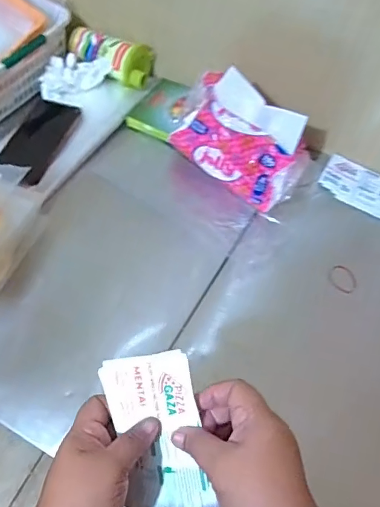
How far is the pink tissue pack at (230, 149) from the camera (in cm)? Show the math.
Edge pixels: (187, 99), (300, 176)
Real size ≈ 19.3 cm
Size in pixels = √((300 - 187)² + (176 - 99)²) = 137 px
Focal length ≈ 460 px
Distance = focal length · real size / size in pixels = 460 · 19.3 / 137 = 64.8 cm
